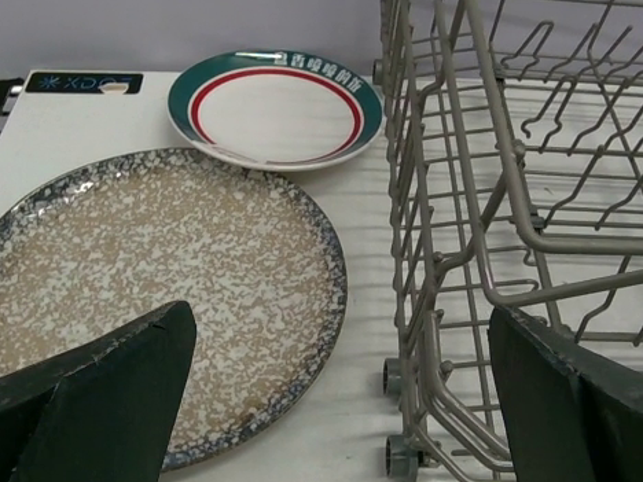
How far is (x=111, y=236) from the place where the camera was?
43.6 cm

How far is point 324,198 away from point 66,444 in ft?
1.297

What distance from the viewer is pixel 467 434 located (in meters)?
0.232

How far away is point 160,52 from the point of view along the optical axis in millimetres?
569

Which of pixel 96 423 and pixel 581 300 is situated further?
pixel 581 300

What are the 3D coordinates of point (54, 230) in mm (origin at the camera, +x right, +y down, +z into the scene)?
(-208, -8, 434)

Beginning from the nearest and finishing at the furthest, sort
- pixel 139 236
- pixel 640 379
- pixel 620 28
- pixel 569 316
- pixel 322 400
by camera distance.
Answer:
1. pixel 640 379
2. pixel 322 400
3. pixel 569 316
4. pixel 139 236
5. pixel 620 28

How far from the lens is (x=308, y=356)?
0.367 m

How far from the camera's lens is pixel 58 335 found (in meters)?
0.382

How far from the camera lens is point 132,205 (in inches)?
17.96

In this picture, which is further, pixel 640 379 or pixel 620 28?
pixel 620 28

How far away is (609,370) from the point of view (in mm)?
90

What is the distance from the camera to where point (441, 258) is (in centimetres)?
24.5

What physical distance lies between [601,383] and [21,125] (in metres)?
0.562

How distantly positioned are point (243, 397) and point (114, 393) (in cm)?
26.1

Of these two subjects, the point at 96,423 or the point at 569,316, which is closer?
the point at 96,423

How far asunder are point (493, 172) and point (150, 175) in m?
0.301

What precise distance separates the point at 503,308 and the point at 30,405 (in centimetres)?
10.3

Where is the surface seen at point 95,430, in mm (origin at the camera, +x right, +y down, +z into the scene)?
(-41, 34, 99)

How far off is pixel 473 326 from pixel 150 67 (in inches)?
16.74

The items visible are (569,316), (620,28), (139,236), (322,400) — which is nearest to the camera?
(322,400)

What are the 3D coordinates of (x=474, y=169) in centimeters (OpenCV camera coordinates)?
(13.9, -6.5, 48.2)

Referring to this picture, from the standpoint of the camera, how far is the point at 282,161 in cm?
47.6
